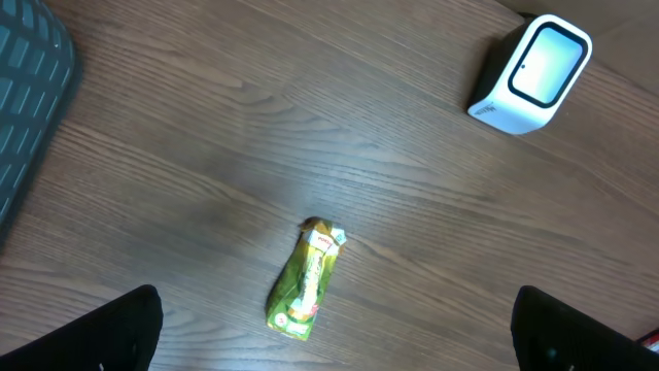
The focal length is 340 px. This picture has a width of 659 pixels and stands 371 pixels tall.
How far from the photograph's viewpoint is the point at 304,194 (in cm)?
42.1

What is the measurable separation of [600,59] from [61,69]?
0.688 metres

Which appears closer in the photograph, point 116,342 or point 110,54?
point 116,342

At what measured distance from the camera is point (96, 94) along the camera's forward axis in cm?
37.4

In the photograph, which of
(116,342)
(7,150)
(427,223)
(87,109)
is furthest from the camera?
(427,223)

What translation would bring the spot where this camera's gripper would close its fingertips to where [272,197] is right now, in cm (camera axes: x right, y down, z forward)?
(-7.3, -2.1, 31.8)

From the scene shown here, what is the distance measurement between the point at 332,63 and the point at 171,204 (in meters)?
0.261

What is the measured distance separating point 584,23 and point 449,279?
0.418 m

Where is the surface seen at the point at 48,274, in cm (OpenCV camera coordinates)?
(-31.8, 9.9, 37.2)

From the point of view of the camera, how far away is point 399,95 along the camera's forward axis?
44.0cm

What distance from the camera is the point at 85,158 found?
0.374 metres

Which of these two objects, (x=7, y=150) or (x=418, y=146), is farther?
(x=418, y=146)

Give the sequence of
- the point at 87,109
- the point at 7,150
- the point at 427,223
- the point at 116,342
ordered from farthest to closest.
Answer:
the point at 427,223, the point at 87,109, the point at 7,150, the point at 116,342

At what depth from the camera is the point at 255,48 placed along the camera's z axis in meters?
0.404

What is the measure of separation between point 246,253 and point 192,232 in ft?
0.226

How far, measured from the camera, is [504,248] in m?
0.477

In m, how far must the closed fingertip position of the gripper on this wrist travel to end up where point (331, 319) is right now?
0.365

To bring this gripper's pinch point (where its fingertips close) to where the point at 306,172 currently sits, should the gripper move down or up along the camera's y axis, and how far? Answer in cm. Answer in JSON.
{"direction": "up", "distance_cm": 5.2}

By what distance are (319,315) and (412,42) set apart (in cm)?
37.7

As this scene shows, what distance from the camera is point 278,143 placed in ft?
1.355

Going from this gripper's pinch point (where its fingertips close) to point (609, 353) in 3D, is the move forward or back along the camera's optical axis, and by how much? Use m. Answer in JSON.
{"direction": "back", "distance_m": 0.036}

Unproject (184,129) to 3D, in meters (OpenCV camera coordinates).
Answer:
(-0.173, -0.068, 0.392)

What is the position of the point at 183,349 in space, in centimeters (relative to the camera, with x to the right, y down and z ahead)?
(-17.9, 19.7, 40.0)

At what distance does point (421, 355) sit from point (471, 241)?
0.560ft

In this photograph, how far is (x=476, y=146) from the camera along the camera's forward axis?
46.4 centimetres

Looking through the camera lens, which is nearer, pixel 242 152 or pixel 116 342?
pixel 116 342

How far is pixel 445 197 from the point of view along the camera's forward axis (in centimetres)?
45.7
